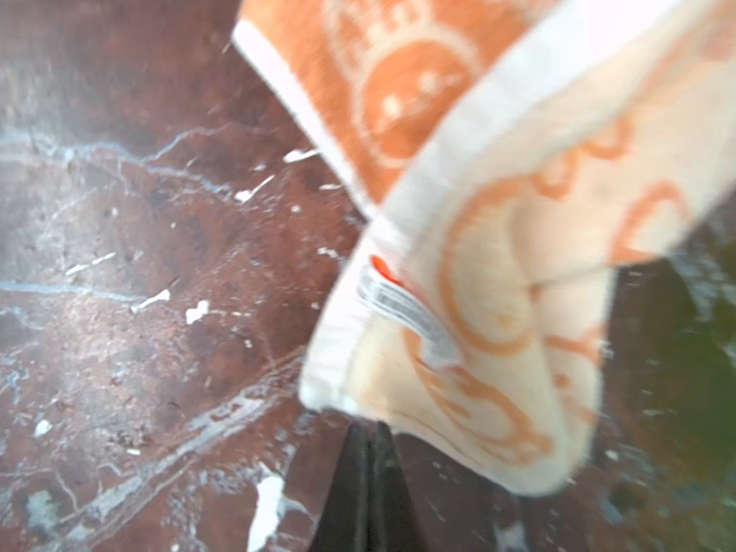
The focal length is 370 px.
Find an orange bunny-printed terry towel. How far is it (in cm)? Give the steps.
Pixel: (403, 23)
Edge pixels: (286, 103), (714, 206)
Size in the image = sqrt((714 - 286)**2 + (206 - 103)**2) = 440 px
True size ~ 14.8 cm
Depth = focal length * true size / size in the image = 370 * 14.8 / 440 = 12.4 cm
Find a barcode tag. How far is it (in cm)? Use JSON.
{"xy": [382, 294], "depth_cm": 11.3}
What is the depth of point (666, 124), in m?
0.12
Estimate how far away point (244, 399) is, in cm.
13.3
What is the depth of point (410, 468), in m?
0.15
